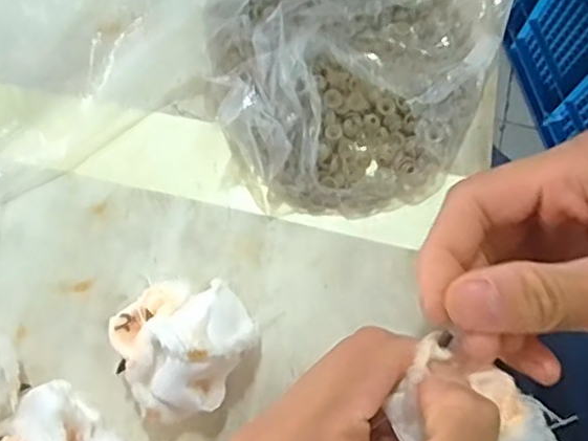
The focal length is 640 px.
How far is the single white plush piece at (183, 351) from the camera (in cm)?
27.4
